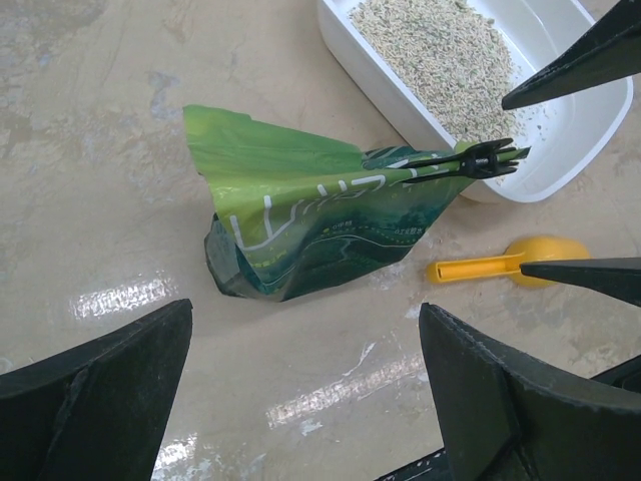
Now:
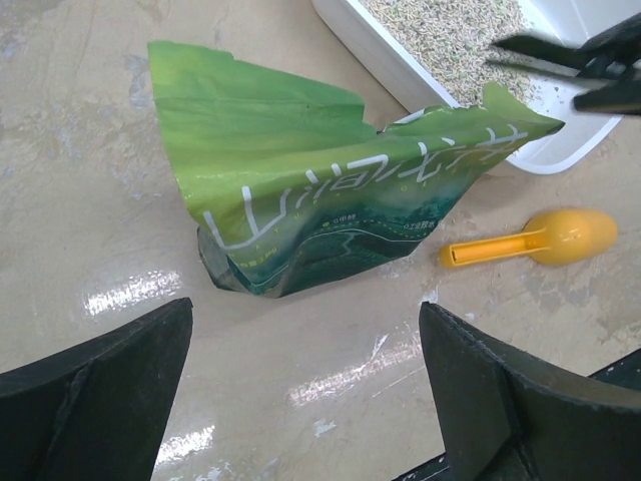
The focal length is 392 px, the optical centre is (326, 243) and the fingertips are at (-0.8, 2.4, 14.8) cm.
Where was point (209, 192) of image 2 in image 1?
[237, 200]
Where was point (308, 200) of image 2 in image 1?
[313, 208]
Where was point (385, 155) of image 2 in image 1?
[382, 176]
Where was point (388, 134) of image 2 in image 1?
[385, 163]
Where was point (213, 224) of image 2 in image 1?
[237, 227]
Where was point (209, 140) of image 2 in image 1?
[234, 170]
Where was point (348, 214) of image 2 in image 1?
[345, 221]
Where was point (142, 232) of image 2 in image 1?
[153, 233]
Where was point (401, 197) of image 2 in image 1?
[391, 204]
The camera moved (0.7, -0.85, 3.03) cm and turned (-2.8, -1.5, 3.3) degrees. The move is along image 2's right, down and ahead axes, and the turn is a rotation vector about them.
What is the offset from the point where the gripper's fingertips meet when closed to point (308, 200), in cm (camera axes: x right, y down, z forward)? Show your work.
Same point in image 1: (313, 208)
Lens distortion: small, but the parallax is too slight for a reliable depth
Estimated depth ~ 20.8 cm
Right of the camera = (x - centre x) * depth / focal length = (308 - 326) * 20.8 / 392 = -1.0 cm
Down from the camera = (y - centre y) * depth / focal length = (200 - 243) * 20.8 / 392 = -2.3 cm
Offset = (right, down, depth) - fingertips = (-1.0, -2.3, 20.8) - (-0.8, 2.4, 14.8) = (-0.2, -4.7, 6.0) cm
Between the fingers? no
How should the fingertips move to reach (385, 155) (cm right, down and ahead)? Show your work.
Same point in image 1: (382, 176)
Lens distortion: small
Corrected for the turn = (382, 176) rotated by (2.8, 1.5, -3.3) degrees = (389, 152)
Parallax in x = 389 - 385 = 4 px, too small to triangulate
Estimated depth ~ 18.8 cm
Right of the camera = (x - centre x) * depth / focal length = (385 - 326) * 18.8 / 392 = 2.8 cm
Down from the camera = (y - centre y) * depth / focal length = (155 - 243) * 18.8 / 392 = -4.2 cm
Offset = (right, down, depth) - fingertips = (2.8, -4.2, 18.8) - (-0.8, 2.4, 14.8) = (3.6, -6.6, 4.0) cm
Between the fingers? no
